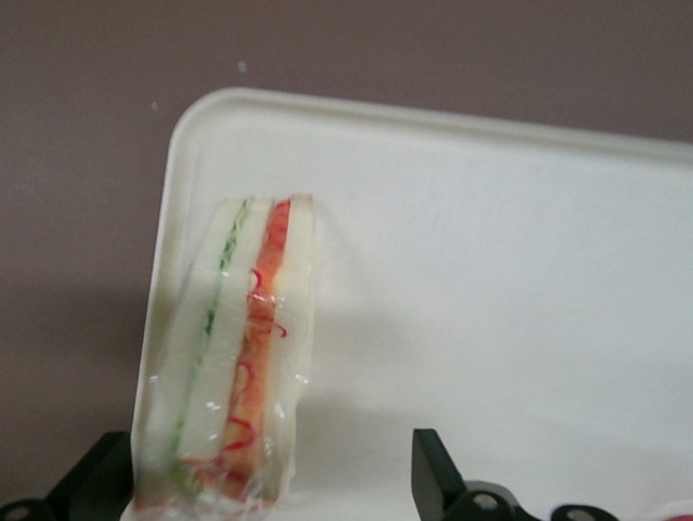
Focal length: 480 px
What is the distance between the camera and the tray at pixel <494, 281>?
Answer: Looks like 24.5 centimeters.
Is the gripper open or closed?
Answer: It's open.
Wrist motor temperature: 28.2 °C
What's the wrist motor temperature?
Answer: 28.2 °C
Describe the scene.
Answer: A white tray with rounded corners rests on a brownish surface. A clear-wrapped item that looks like a sandwich, with white, green and red layers, lies toward its left side. Two black gripper fingers show at the bottom edge of the view.
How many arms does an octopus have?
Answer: Eight arms.
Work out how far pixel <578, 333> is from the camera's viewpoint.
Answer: Roughly 24.3 centimeters.
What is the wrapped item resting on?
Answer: The wrapped item is on the white tray.
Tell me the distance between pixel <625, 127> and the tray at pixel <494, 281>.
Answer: The distance is about 10.3 centimeters.
